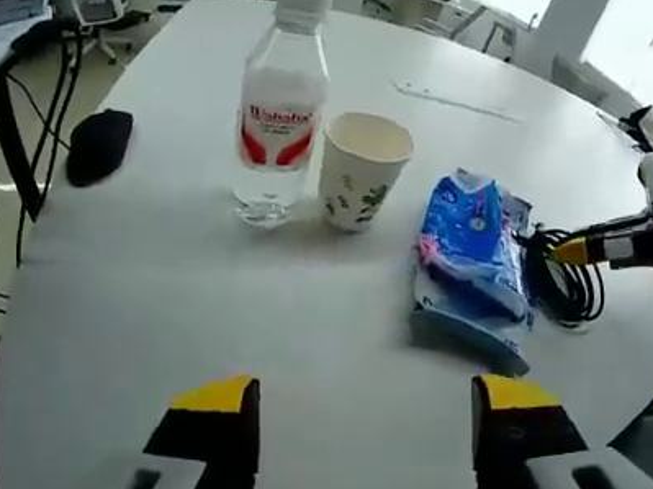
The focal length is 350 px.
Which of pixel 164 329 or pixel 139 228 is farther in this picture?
pixel 139 228

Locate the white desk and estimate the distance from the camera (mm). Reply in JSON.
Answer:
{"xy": [243, 345], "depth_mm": 210}

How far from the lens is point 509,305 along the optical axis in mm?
236

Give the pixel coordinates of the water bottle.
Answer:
(279,110)

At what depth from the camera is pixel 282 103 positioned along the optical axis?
7.43 inches

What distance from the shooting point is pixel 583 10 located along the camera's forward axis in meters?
1.922

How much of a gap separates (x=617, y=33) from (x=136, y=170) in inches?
132.51

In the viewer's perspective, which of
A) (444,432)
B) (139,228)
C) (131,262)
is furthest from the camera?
(139,228)

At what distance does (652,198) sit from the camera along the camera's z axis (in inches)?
8.31

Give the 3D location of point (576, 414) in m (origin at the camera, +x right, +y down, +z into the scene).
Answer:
(0.205, 0.149, 0.209)

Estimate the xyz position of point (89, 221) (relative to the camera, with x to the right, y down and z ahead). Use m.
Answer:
(-0.199, -0.016, 0.239)

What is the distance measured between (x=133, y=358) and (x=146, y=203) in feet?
0.441

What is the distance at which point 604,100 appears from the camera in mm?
1964

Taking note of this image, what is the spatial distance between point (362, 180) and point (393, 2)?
12.894 feet

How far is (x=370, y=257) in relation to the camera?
0.916 ft

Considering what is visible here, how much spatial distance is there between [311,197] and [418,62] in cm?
56.5

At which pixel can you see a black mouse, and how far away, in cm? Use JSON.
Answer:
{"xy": [97, 144], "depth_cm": 26.0}

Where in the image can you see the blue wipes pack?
[463, 255]

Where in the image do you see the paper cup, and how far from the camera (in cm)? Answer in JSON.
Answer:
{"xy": [364, 165], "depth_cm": 22.9}

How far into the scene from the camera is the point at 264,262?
254mm

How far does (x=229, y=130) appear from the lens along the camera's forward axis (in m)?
0.354

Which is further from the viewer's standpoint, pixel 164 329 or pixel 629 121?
pixel 629 121
